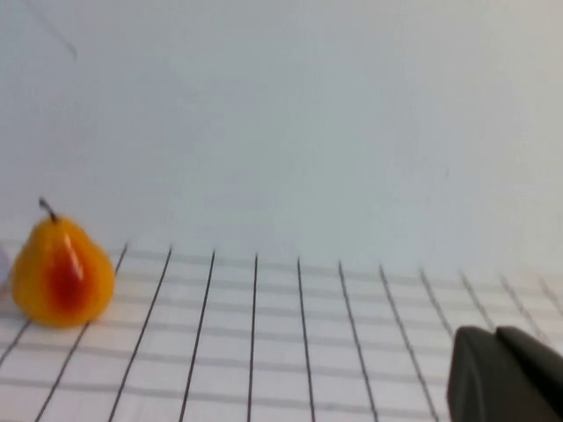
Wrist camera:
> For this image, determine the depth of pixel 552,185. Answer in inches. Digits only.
20.6
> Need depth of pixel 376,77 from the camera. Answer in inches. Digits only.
19.2
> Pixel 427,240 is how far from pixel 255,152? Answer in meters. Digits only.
0.197
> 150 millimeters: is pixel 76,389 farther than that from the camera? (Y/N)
Y
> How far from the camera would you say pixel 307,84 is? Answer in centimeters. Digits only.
48.9
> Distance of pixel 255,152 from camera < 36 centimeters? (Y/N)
N
